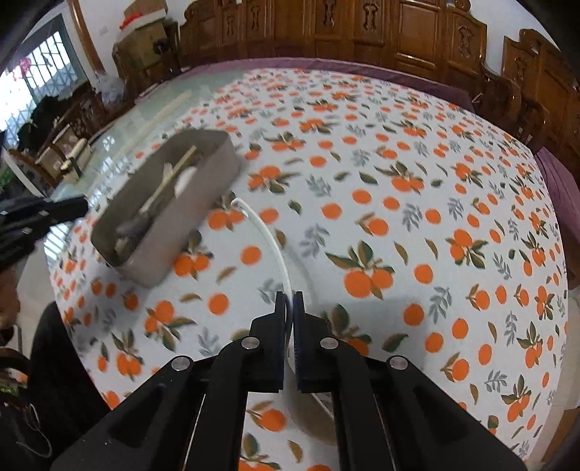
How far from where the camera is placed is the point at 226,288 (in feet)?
0.671

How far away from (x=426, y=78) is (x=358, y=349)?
1.194 m

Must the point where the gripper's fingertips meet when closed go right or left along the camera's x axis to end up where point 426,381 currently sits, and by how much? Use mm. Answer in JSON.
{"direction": "right", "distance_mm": 44}

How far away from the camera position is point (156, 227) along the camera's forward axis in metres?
0.188

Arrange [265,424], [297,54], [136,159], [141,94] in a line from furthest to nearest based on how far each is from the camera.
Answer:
[141,94], [297,54], [136,159], [265,424]

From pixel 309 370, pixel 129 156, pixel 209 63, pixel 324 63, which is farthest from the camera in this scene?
pixel 209 63

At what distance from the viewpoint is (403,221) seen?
21.6 cm

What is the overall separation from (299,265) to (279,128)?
9.54 inches

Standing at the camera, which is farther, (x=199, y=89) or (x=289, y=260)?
(x=199, y=89)

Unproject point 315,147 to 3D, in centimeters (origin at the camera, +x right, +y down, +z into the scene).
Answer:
(3.8, -13.5, 29.0)

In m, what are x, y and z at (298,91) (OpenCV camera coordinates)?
(0.021, -0.335, 0.404)

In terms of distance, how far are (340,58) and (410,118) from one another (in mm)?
913

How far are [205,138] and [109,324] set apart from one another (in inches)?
11.05

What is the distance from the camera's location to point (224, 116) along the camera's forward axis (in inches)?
15.07

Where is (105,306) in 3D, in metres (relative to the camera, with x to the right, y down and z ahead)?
(-0.238, 0.081, 0.208)

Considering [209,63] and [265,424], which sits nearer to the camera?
[265,424]

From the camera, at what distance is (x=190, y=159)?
293 millimetres

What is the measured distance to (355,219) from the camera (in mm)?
224

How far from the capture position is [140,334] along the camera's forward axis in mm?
188

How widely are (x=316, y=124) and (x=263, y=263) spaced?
0.248 m

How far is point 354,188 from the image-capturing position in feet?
0.803

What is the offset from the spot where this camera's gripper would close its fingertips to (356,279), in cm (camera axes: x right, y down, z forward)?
(6.0, -0.5, 6.4)

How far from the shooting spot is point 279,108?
1.199 feet

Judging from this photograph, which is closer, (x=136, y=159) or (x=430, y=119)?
(x=430, y=119)

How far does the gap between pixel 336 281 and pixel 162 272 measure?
0.179 m

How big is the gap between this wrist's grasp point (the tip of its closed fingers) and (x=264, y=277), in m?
0.080

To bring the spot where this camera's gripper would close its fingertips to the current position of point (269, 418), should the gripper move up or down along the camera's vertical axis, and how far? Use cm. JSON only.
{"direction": "down", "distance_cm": 10.6}
